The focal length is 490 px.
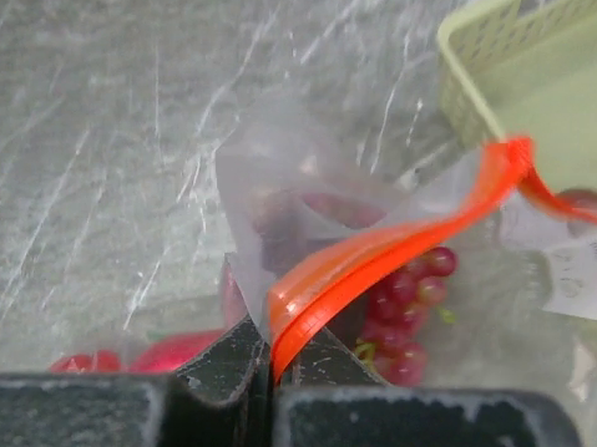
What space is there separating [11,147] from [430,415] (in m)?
0.462

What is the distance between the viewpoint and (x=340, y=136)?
38.0 cm

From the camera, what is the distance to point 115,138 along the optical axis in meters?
0.404

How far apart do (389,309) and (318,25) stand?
0.250 m

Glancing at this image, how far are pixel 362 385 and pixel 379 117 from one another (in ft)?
1.077

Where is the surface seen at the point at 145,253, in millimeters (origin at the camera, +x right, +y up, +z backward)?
(-118, -23, -380)

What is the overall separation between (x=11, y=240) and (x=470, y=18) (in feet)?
1.238

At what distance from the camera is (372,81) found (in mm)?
388

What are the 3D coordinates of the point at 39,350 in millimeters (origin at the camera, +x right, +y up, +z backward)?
(-199, -98, -374)

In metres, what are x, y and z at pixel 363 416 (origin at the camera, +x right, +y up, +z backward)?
(0.004, -0.013, -0.033)

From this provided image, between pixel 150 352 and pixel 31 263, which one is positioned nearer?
pixel 150 352

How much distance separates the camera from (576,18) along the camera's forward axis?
0.362 m

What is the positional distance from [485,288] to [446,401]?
0.335 meters

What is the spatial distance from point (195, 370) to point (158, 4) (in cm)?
41.8

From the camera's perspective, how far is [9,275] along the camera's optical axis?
1.278 ft

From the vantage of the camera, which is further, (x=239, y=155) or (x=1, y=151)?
(x=1, y=151)

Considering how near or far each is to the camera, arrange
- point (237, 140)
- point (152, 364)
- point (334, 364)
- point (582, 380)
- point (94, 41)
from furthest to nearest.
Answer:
point (94, 41), point (237, 140), point (582, 380), point (152, 364), point (334, 364)

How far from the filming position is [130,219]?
38.7 cm

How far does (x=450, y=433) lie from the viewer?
0.032m

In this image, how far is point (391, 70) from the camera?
388 mm

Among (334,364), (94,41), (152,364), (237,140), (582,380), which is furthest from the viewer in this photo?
(94,41)

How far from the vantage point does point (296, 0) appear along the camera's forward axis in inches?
16.19

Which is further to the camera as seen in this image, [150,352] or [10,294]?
[10,294]
